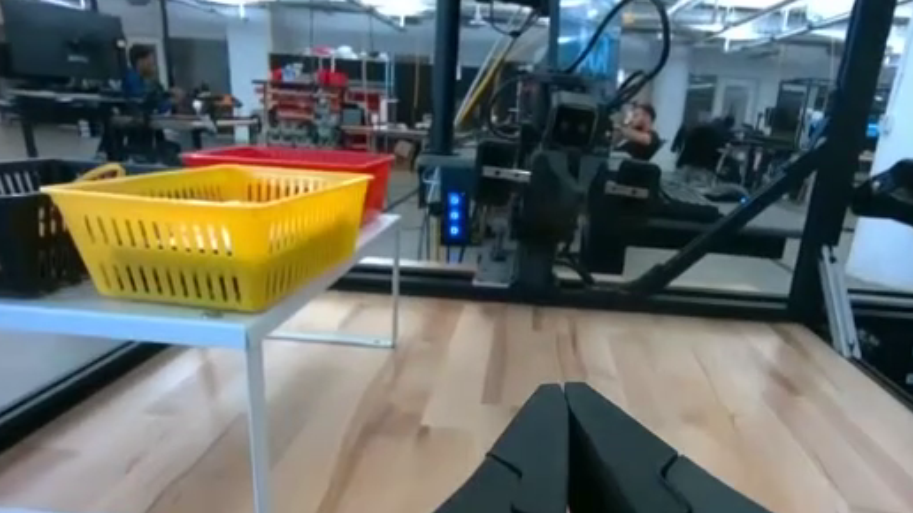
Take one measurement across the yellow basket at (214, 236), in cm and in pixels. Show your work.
True size ≈ 15.8 cm
Opposite edges: (67, 227), (355, 245)
Size in pixels = √((355 − 67)² + (245 − 227)²) = 289 px
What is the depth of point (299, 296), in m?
0.336
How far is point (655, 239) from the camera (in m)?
1.125
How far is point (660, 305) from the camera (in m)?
0.761
